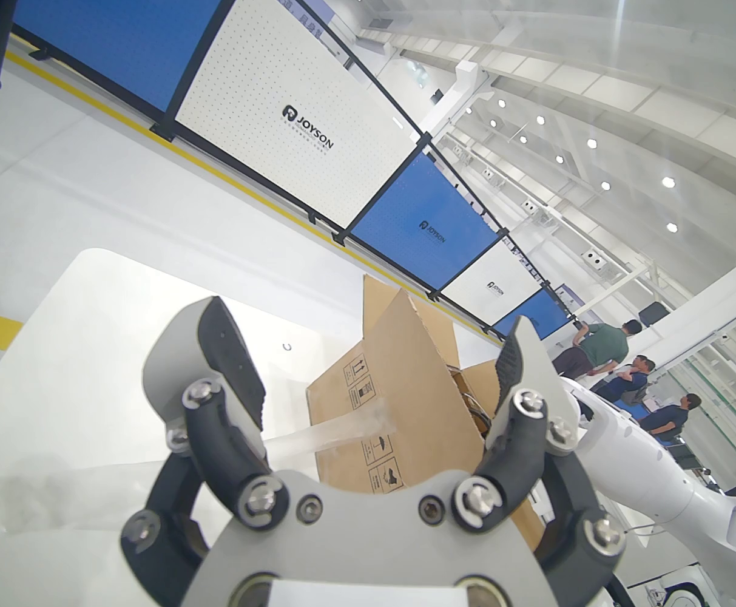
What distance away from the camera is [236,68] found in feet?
5.645

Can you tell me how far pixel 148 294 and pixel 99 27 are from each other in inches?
84.43

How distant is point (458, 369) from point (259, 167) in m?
2.179

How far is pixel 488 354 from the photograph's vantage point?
12.387 ft

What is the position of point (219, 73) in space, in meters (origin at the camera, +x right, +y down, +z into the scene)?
(-0.920, -1.416, 1.720)

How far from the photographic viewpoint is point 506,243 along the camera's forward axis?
324.5 cm

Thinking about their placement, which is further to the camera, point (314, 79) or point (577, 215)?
point (577, 215)

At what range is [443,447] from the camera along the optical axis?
0.955 feet

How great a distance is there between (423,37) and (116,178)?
34.444 ft

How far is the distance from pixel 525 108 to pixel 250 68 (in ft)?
31.197

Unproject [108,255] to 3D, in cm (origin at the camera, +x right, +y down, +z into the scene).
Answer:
(-39.5, -7.3, 42.4)

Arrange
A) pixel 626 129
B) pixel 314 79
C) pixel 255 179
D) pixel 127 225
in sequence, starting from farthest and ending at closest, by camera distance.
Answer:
pixel 626 129, pixel 255 179, pixel 314 79, pixel 127 225

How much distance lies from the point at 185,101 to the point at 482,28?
10.050m

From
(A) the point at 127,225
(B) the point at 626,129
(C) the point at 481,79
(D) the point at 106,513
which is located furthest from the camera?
(C) the point at 481,79

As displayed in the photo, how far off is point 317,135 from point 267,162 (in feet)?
1.365

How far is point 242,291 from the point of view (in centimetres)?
146.5

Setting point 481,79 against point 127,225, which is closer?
point 127,225

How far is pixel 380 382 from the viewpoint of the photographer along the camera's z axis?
1.272 feet

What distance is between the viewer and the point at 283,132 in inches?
79.80

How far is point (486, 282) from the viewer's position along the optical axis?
3656 mm

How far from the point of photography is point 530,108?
26.827ft

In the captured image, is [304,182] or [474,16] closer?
[304,182]

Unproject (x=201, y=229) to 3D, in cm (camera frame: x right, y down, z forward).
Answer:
(-89.5, -39.6, 153.5)
